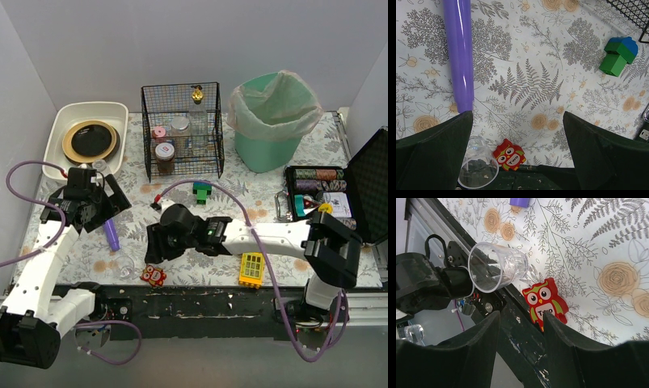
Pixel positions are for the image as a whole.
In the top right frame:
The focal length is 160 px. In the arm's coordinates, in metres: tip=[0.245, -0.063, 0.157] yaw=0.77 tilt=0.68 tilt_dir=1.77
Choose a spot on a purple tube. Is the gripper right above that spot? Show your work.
Purple tube: at (458, 55)
Where the gripper would land: (487, 83)
Error right in the image ≈ -0.043 m
Error up in the image ≈ 0.050 m
Image right, in the arm's axes = (cos(yaw), sin(yaw)) = (cos(0.77), sin(0.77)) = (0.718, 0.696)
Image up, in the arm's axes = (-sin(yaw), cos(yaw)) = (-0.696, 0.718)
Move = error right * image right + error up * image up = -0.043 * (0.718, 0.696) + 0.050 * (-0.696, 0.718) = (-0.066, 0.006) m
New position = tip + move = (0.245, -0.063) + (-0.066, 0.006) = (0.179, -0.057) m
Length of the move = sqrt((-0.066)^2 + 0.006^2) = 0.066 m
Lined up (within 0.02 m)? 0.066 >= 0.02, so no
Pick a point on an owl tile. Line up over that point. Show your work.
Owl tile: at (509, 155)
Where the gripper would land: (487, 83)
Error right in the image ≈ 0.033 m
Error up in the image ≈ -0.152 m
Image right, in the arm's axes = (cos(yaw), sin(yaw)) = (cos(0.77), sin(0.77)) = (0.718, 0.696)
Image up, in the arm's axes = (-sin(yaw), cos(yaw)) = (-0.696, 0.718)
Move = error right * image right + error up * image up = 0.033 * (0.718, 0.696) + (-0.152) * (-0.696, 0.718) = (0.129, -0.086) m
New position = tip + move = (0.245, -0.063) + (0.129, -0.086) = (0.374, -0.149) m
Length of the move = sqrt(0.129^2 + (-0.086)^2) = 0.155 m
Lined up already (within 0.02 m)? 0.155 >= 0.02, so no
